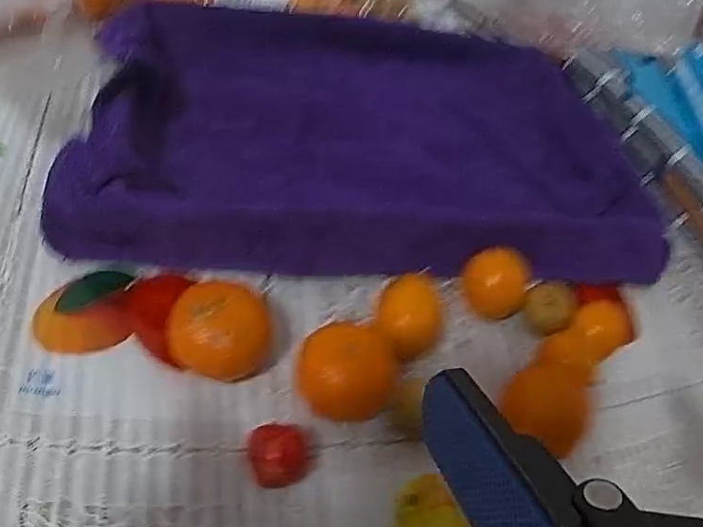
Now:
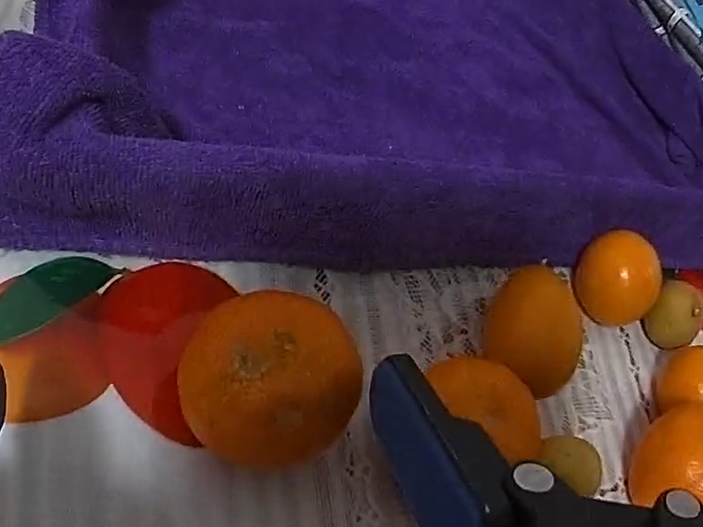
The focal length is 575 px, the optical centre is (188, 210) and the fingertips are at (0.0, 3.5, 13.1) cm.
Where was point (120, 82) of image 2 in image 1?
[142, 167]
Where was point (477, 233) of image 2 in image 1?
[389, 254]
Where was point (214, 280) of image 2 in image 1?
[199, 281]
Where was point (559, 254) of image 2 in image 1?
[451, 268]
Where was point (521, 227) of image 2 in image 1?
[427, 250]
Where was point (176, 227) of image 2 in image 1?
[176, 249]
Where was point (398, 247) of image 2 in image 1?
[329, 262]
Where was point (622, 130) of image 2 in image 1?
[533, 179]
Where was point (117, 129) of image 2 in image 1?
[140, 192]
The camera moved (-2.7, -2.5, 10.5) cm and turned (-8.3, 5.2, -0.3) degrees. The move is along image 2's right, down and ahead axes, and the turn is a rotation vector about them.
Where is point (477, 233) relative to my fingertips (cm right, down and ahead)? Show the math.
Match in image 1: (389, 254)
Lens distortion: too large to triangulate
Depth: about 15.7 cm
Right of the camera: about 8.7 cm
Down from the camera: about 0.7 cm
From the fingertips = (right, down, depth) - fingertips = (8.7, 0.7, 15.7) - (0.0, 3.5, 13.1) = (8.7, -2.8, 2.6) cm
Between the fingers? no
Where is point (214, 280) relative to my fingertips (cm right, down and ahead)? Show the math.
Match in image 1: (199, 281)
Lens distortion: small
With the camera's turn undone = (199, 281) rotated by (8.3, -5.2, 0.3) degrees = (147, 197)
Disparity in y = 197 - 280 = -83 px
Pixels from centre = 197 - 210 = -13 px
Depth = (focal length * move down - pixels from centre * move ahead) / disparity = (575 * (-2.5) - (-13) * 10.5) / (-83) = (-1437.5 - (-136.5)) / (-83) = -1301 / (-83) = 15.7 cm
Right of the camera = (x - centre x) * depth / focal length = (214 - 188) * 15.7 / 575 = 0.7 cm
Down from the camera = (y - centre y) * depth / focal length = (280 - 210) * 15.7 / 575 = 1.9 cm
From the fingertips = (right, down, depth) - fingertips = (0.7, 1.9, 15.7) - (0.0, 3.5, 13.1) = (0.7, -1.6, 2.6) cm
Between the fingers? no
